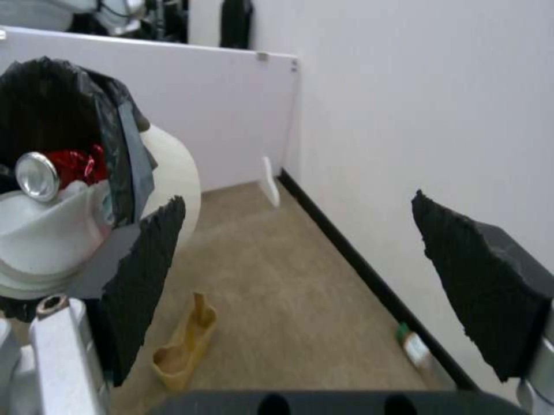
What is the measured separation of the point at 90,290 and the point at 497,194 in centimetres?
72.5

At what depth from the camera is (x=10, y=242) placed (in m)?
0.362

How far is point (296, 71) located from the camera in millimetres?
1024

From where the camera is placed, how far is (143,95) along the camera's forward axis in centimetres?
83.0

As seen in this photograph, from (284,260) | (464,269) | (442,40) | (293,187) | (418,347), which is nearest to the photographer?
(464,269)

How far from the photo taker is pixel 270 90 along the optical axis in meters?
1.100

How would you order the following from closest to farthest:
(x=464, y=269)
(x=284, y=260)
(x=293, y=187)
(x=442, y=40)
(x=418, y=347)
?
(x=464, y=269) < (x=442, y=40) < (x=418, y=347) < (x=284, y=260) < (x=293, y=187)

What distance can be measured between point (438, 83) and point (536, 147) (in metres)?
0.208

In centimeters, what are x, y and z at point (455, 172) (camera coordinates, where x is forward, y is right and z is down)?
(64.7, 40.8, -6.3)

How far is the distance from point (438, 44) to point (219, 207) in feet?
2.517

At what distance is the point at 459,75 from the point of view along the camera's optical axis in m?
0.602

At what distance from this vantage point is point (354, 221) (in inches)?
36.59

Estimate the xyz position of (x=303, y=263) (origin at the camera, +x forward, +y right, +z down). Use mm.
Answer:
(946, 86, 136)

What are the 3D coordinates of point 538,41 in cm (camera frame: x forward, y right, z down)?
(49.5, 45.4, -22.0)

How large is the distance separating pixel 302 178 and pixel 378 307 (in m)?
0.456

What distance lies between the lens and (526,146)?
1.756ft

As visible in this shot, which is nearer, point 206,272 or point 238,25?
point 206,272

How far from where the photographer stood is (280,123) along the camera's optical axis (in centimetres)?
117.3

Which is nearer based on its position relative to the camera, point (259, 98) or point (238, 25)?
point (259, 98)

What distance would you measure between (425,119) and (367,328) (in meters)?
0.452

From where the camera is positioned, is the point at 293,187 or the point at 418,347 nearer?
the point at 418,347

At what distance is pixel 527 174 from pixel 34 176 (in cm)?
82.6

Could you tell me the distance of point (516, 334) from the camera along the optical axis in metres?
0.078
